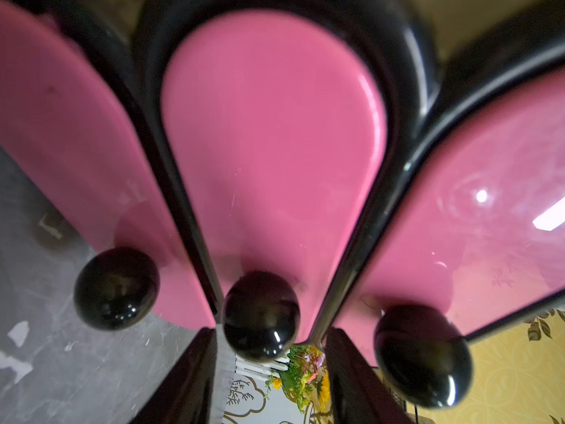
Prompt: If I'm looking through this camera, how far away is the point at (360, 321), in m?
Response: roughly 0.11 metres

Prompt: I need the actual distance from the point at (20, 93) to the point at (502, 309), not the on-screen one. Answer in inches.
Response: roughly 6 inches

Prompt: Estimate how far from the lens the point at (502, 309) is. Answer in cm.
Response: roughly 9 centimetres

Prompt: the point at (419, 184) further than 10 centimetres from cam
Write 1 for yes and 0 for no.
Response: 0

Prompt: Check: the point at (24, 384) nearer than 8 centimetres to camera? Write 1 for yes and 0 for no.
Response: 0

